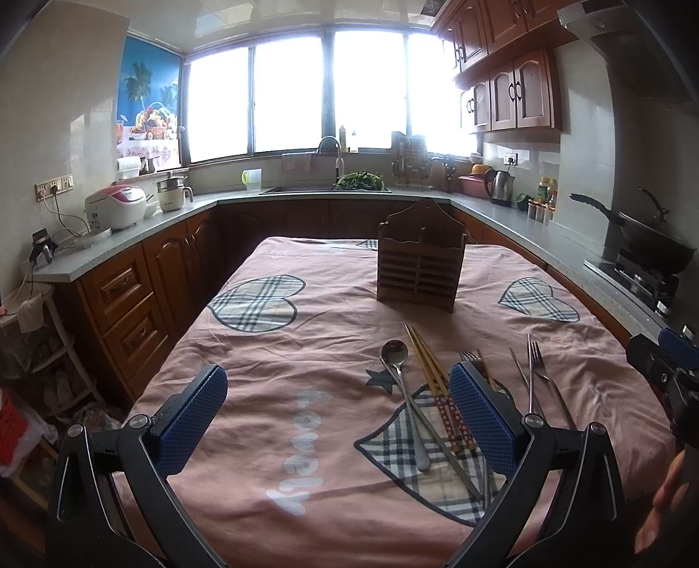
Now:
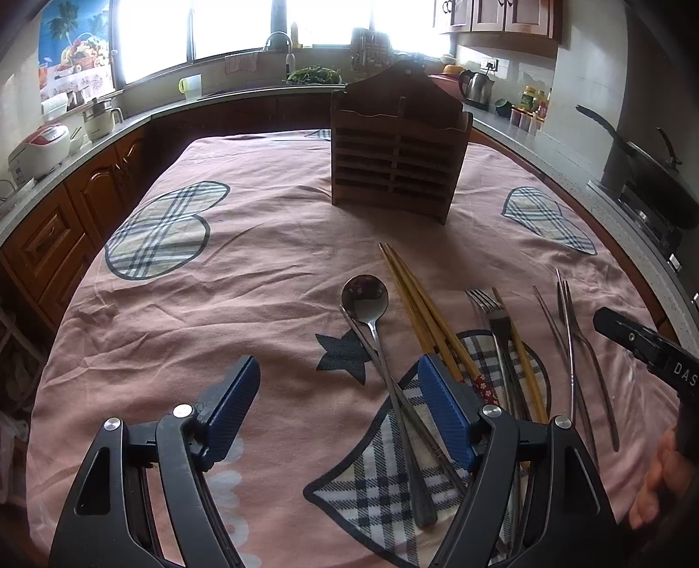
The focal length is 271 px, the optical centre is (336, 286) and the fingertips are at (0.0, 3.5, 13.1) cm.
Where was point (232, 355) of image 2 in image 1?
[318, 376]
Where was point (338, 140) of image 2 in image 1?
[382, 258]
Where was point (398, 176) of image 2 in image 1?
[420, 282]
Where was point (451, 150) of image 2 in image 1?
[454, 263]
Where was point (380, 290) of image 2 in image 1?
[403, 348]
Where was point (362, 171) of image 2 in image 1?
[397, 278]
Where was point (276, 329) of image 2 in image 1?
[343, 365]
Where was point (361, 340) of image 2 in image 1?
[391, 374]
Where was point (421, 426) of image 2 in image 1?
[423, 417]
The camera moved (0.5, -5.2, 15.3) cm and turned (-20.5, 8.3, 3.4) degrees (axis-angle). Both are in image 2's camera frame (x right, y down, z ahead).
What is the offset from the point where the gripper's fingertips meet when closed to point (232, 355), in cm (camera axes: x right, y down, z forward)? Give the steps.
Match in image 1: (318, 376)
Lens distortion: small
With the camera's turn undone = (318, 376) rotated by (20.5, -8.3, -3.4) degrees = (282, 279)
Shift in y = 279 - 355 = -76 px
Pixels from centre = 279 - 286 = -7 px
Depth = (focal length * move down - pixels from centre * move ahead) / shift = (271 * (-5.2) - (-7) * 15.3) / (-76) = (-1409.2 - (-107.1)) / (-76) = -1302.1 / (-76) = 17.1 cm
Right of the camera ≈ -7.1 cm
Down from the camera ≈ 4.7 cm
Offset = (right, down, depth) - fingertips = (-7.1, 4.7, 17.1) - (0.0, 3.5, 13.1) = (-7.1, 1.2, 4.0) cm
Would closing now pinch that exact spot? no
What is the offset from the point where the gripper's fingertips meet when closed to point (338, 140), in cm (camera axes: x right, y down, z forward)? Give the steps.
Match in image 1: (382, 258)
Lens distortion: too large to triangulate
Depth ≈ 26.0 cm
Right of the camera ≈ 0.3 cm
Down from the camera ≈ -15.6 cm
Offset = (right, down, depth) - fingertips = (0.3, -15.6, 26.0) - (0.0, 3.5, 13.1) = (0.3, -19.1, 12.9) cm
Would closing now pinch that exact spot? no
